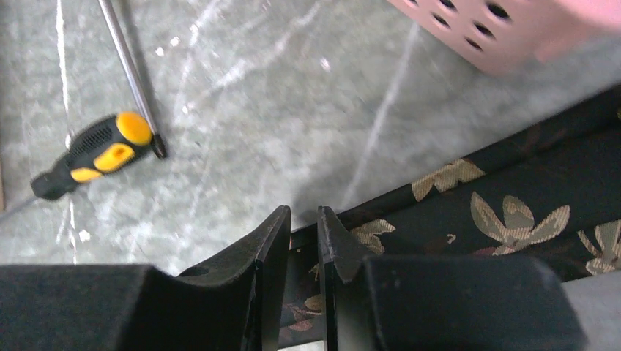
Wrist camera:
Give the horizontal offset in the image from the fingertips to the perforated pink basket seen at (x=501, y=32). A rough figure will do. Answer in a sentence. -> The sideways correction needed to align the end effector with the perforated pink basket is 6 cm right.
Estimate how much forward motion is left before the fingertips draw even with the perforated pink basket. A rough figure will do. Answer in a sentence. -> Depth-wise, along the approach, the perforated pink basket lies in front of the fingers by 1 cm.
